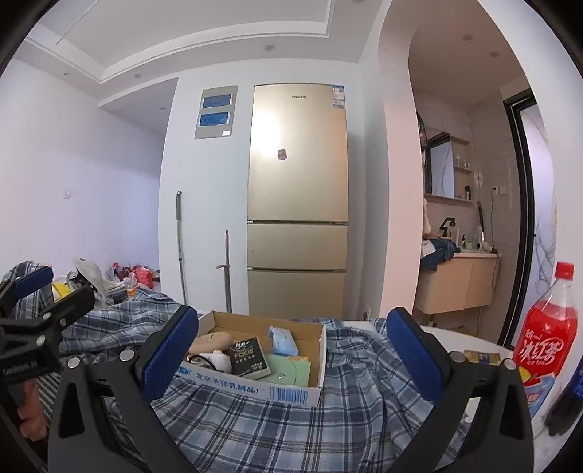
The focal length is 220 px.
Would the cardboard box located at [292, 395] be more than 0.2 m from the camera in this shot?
yep
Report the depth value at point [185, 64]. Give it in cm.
about 143.1 cm
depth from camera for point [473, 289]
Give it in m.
about 1.185 m
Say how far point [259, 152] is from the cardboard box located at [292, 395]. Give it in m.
about 1.106 m
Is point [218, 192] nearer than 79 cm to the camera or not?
nope
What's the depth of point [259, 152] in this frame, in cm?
about 110.2 cm
